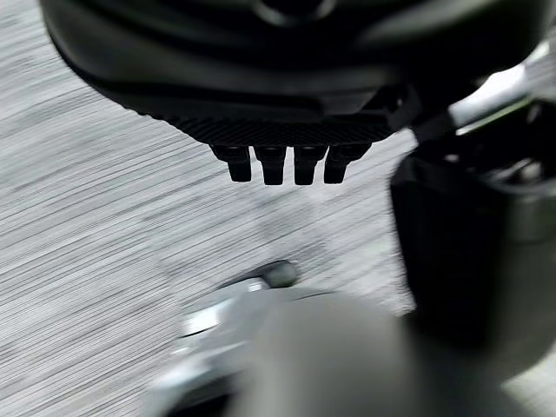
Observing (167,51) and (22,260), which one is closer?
(167,51)

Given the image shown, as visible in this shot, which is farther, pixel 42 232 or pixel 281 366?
pixel 42 232

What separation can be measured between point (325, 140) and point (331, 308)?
0.264 ft

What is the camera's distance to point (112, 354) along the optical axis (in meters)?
0.542

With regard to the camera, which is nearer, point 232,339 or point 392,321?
point 392,321

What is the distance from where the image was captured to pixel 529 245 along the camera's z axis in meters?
0.066

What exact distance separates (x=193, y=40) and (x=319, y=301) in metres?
0.121

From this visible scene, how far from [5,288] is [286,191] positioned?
2.017ft

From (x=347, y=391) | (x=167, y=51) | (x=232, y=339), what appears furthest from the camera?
(x=232, y=339)

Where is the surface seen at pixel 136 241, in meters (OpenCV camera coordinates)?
(-0.342, 0.051, 0.584)

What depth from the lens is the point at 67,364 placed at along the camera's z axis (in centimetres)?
52.7

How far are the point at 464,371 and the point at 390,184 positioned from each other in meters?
0.063

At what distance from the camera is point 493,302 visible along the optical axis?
76 millimetres

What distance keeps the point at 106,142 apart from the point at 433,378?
722mm

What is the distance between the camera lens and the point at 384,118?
0.200 ft

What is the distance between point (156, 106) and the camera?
0.061m

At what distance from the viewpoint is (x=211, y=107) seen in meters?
0.061

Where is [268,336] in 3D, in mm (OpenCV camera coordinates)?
(-10, 52, 116)

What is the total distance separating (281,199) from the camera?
0.638 m

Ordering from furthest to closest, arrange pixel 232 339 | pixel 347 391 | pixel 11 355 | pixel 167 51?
pixel 11 355 > pixel 232 339 > pixel 347 391 > pixel 167 51

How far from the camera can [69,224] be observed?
22.32 inches

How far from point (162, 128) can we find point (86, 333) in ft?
1.545

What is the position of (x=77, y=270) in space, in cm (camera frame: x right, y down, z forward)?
(-45.5, 11.2, 56.1)
